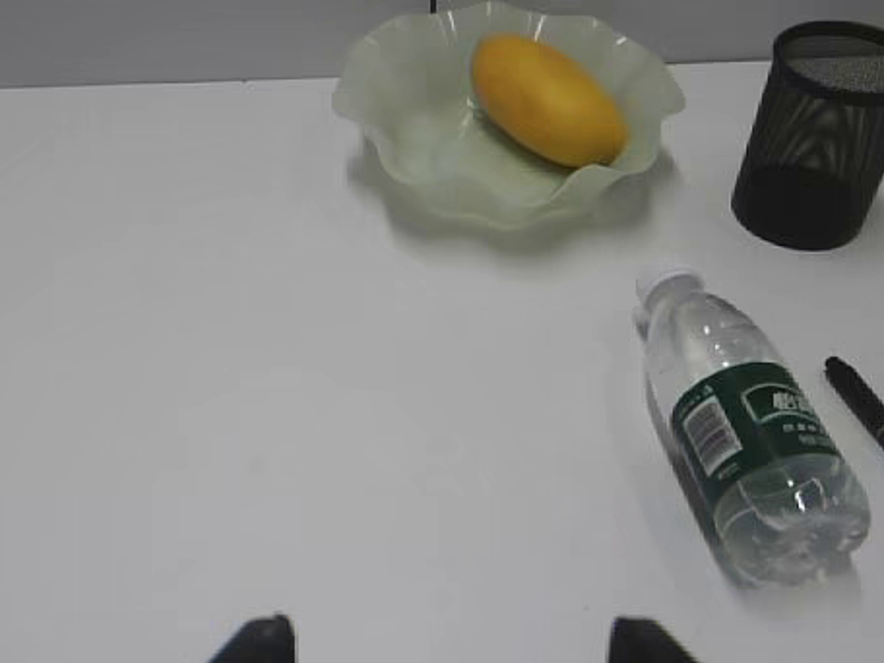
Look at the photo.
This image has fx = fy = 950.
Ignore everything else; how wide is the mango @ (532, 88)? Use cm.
6.3
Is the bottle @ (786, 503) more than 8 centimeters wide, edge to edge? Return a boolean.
False
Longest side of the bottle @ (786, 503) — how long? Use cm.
16.3
